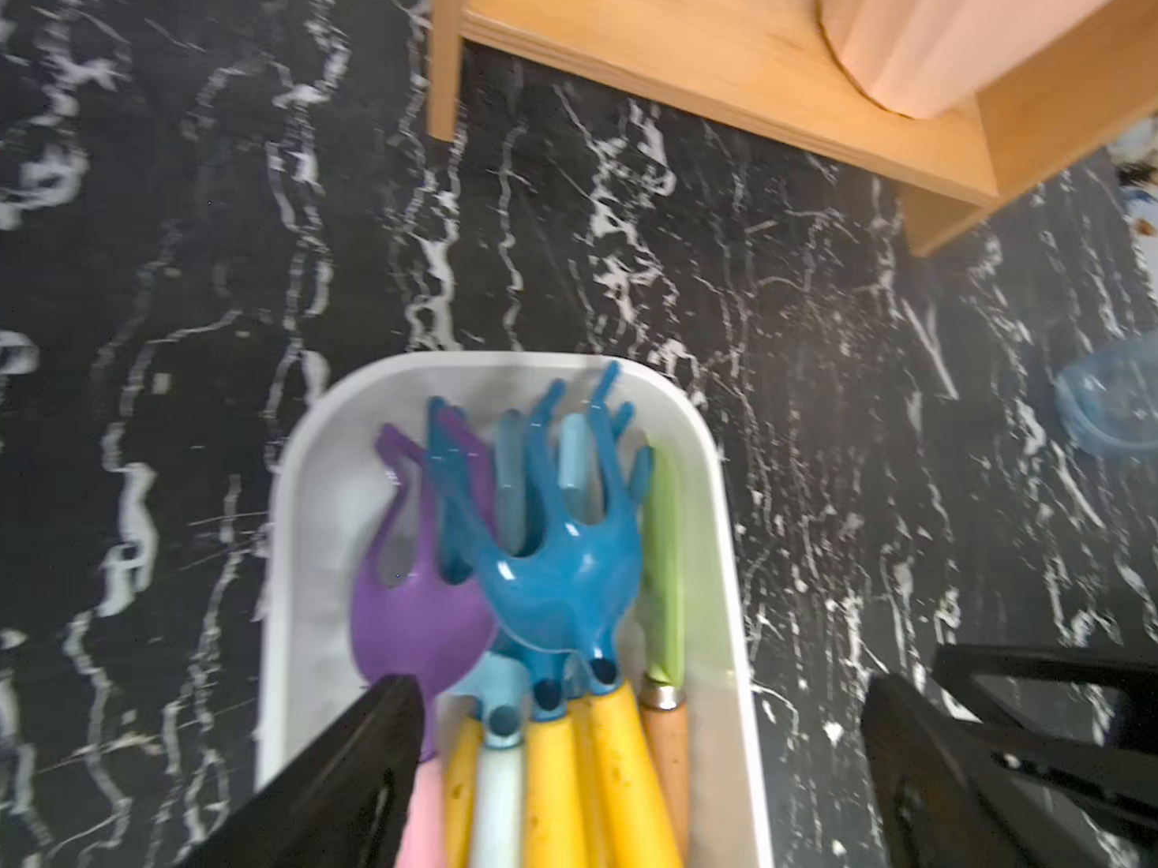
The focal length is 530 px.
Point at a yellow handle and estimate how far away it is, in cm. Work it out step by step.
Location: (638, 817)
Endpoints: (602, 799), (658, 783)
Size in the image = √((658 − 602)² + (799 − 783)²) = 58 px
Real size ≈ 2.1 cm
Distance = focal length × real size ÷ size in the image = 530 × 2.1 ÷ 58 = 19.2 cm
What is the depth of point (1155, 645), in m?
0.40
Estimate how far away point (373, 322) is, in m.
0.25
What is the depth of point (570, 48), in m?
0.23
